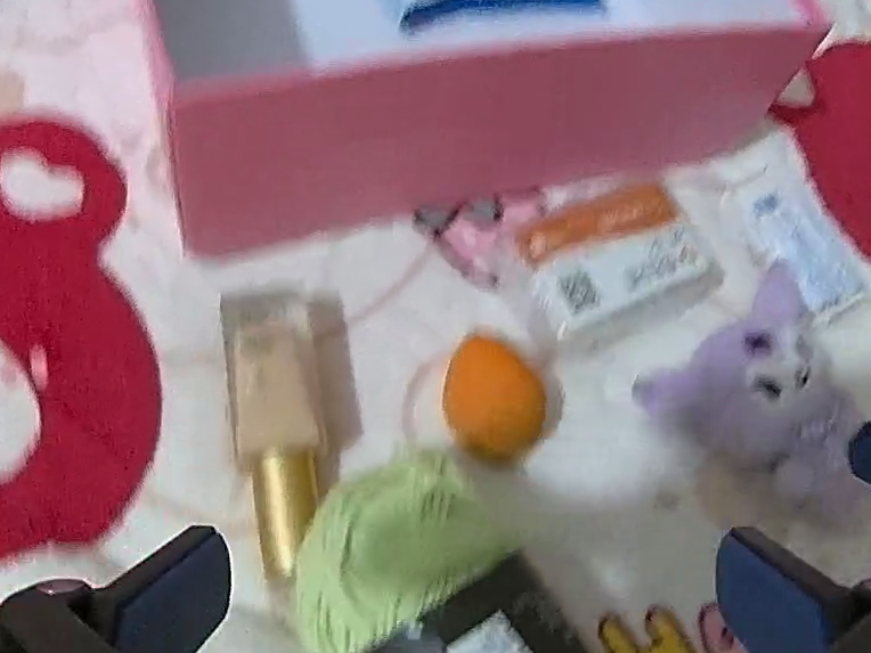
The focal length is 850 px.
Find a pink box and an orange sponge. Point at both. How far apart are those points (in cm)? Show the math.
Pink box: at (457, 138), depth ~ 31.8 cm
Orange sponge: at (491, 377), depth ~ 31.9 cm
Difference in the image plane ~ 9.2 cm
Depth difference = 31.9 - 31.8 = 0.1 cm
Distance = sqrt(difference in the image plane**2 + depth difference**2) = sqrt(9.2**2 + 0.1**2) = 9.2 cm
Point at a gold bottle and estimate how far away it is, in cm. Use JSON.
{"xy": [281, 411], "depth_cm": 30.0}
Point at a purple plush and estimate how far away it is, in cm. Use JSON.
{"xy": [765, 400], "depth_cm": 33.7}
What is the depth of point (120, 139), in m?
0.354
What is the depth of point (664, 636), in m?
0.315
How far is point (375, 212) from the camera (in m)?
0.349
